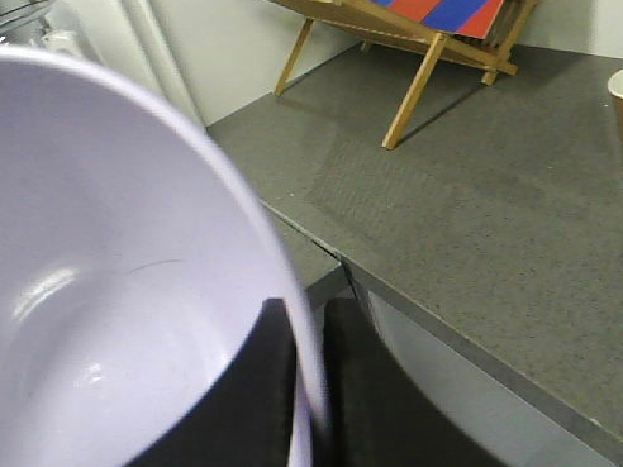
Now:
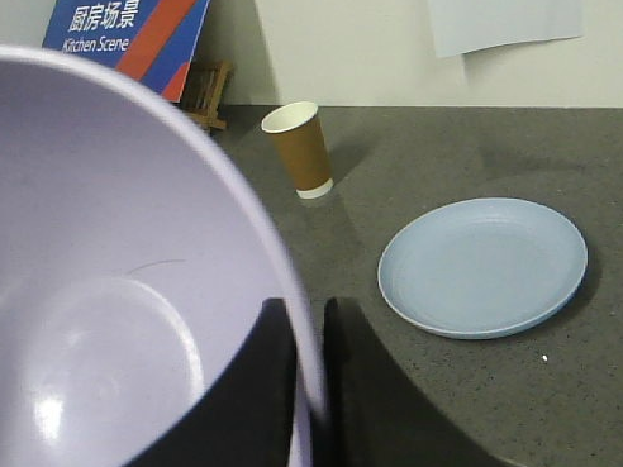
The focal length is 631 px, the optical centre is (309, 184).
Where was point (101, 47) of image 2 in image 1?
out of view
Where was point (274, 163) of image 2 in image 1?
[587, 131]
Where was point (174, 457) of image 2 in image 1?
on the gripper
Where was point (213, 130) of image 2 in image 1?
[500, 75]
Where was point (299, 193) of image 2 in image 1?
out of view
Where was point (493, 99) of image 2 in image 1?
out of view
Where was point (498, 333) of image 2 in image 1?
out of view
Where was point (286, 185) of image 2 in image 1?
[609, 164]
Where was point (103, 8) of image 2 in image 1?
out of view
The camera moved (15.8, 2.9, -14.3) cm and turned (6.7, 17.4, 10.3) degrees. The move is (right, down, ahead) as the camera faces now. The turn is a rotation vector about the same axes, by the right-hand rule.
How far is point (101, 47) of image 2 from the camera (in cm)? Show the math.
Match in image 1: out of view, so can't triangulate
Estimated depth ≈ 129.7 cm
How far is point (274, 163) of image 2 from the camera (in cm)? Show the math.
Match in image 1: (587, 131)
Lens distortion: small
Without the rotation = (587, 131) rotated by (-6.7, -17.4, -10.3) degrees = (373, 178)
Parallax in x = 373 - 274 = 99 px
Pixels from centre = 373 - 309 = 64 px
Depth = (focal length * move right - pixels from centre * move ahead) / parallax = (631 * 15.8 - 64 * (-14.3)) / 99 = (9969.8 - (-915.2)) / 99 = 10885 / 99 = 109.9 cm
